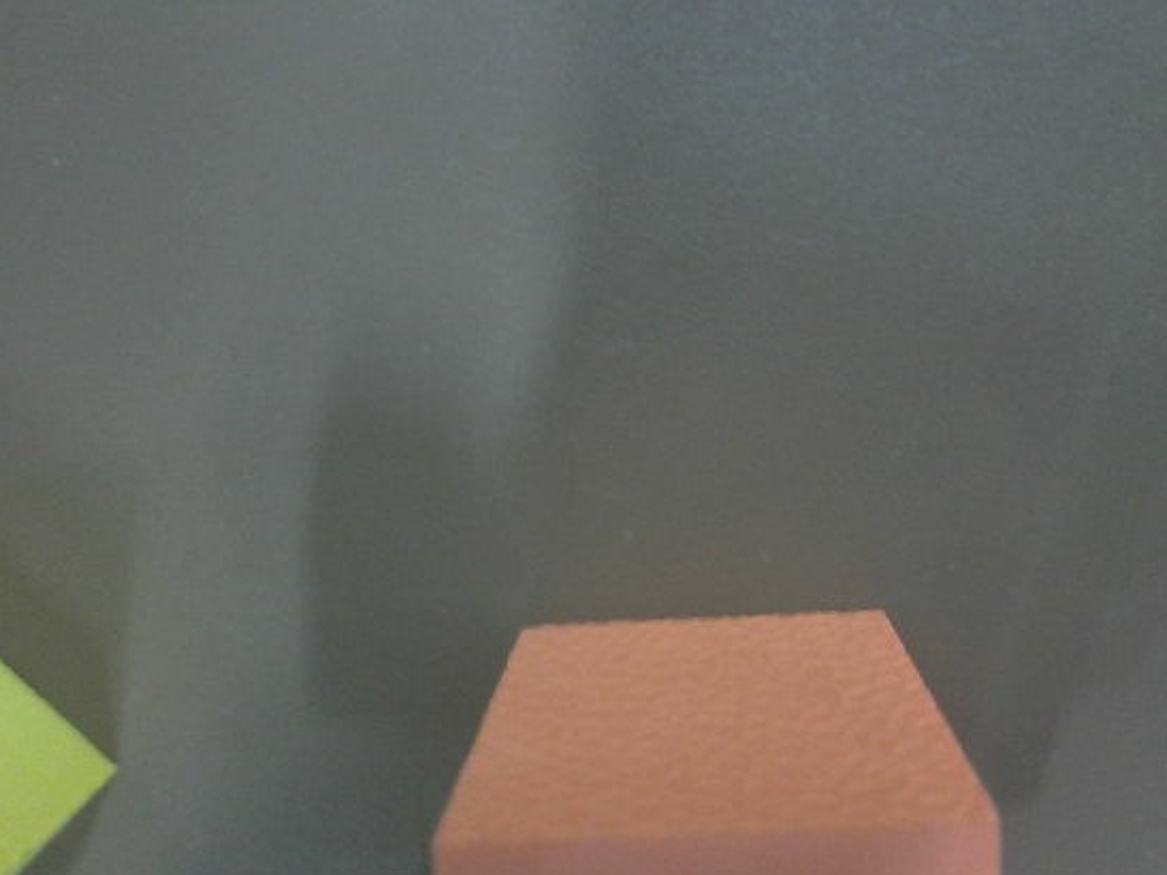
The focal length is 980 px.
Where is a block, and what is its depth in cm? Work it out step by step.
Location: (752, 748)
Opposite edges: (472, 749), (961, 749)
Span in pixels = 961 − 472 = 489 px
Physical span ≈ 6.0 cm
Distance = focal length × physical span / span in pixels = 980 × 6.0 / 489 = 12.0 cm
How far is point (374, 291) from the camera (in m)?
0.159
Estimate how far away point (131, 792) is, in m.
0.170
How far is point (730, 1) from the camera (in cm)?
15.4
